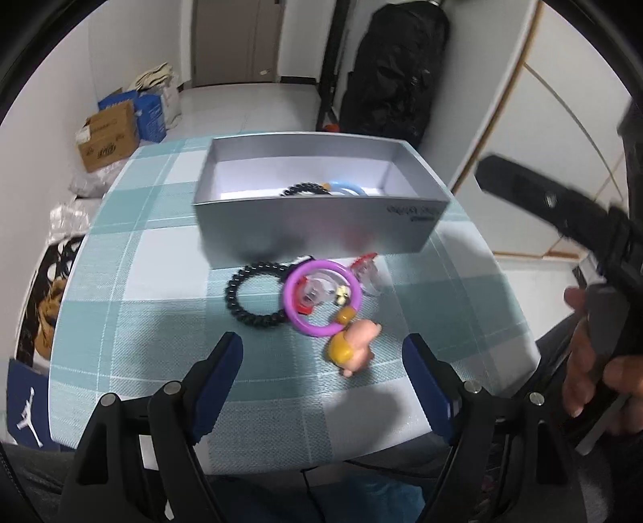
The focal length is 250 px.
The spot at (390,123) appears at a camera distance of 0.452 meters.
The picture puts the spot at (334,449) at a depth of 0.116 meters.
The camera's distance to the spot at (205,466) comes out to 0.097 meters.
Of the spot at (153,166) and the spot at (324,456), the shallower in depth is the spot at (324,456).
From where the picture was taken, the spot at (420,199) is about 0.159 meters away.
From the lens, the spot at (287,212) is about 0.146 meters away.
